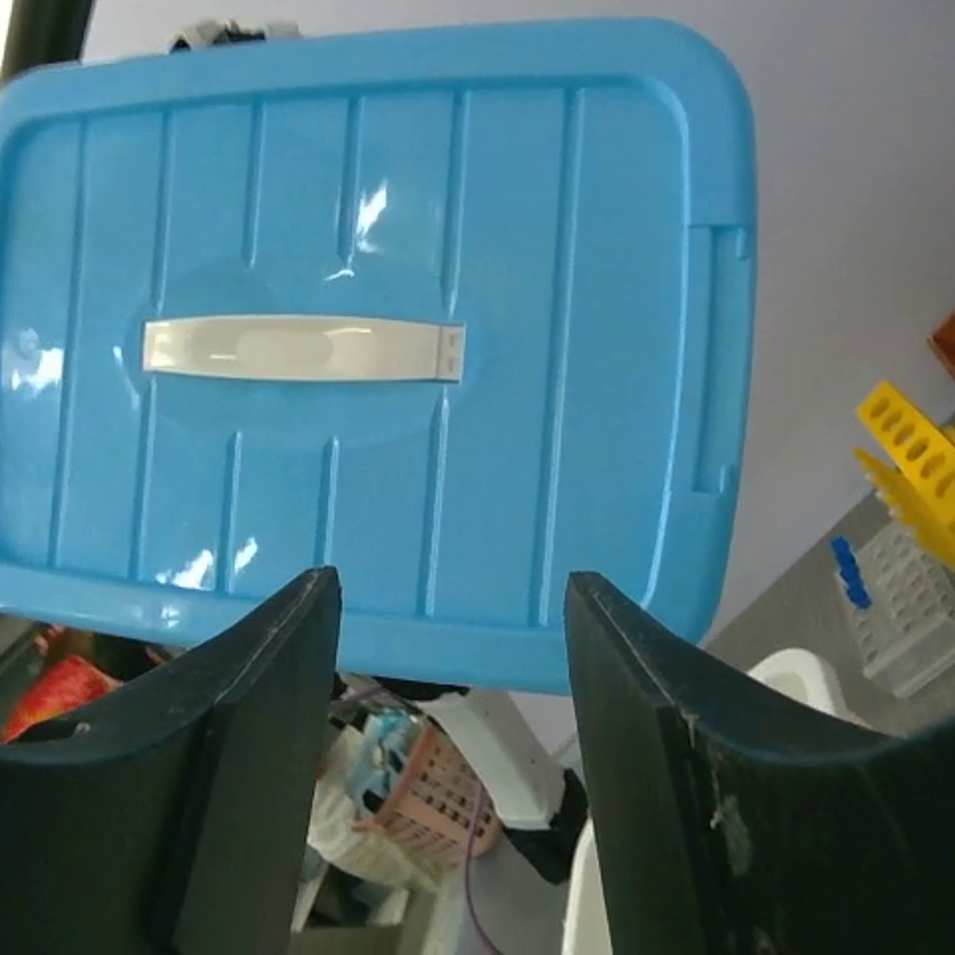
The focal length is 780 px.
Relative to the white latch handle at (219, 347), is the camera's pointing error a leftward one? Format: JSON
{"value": "no"}
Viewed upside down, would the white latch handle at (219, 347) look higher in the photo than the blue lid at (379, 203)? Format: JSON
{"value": "yes"}
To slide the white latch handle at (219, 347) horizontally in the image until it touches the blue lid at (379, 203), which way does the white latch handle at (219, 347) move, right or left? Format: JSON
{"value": "right"}
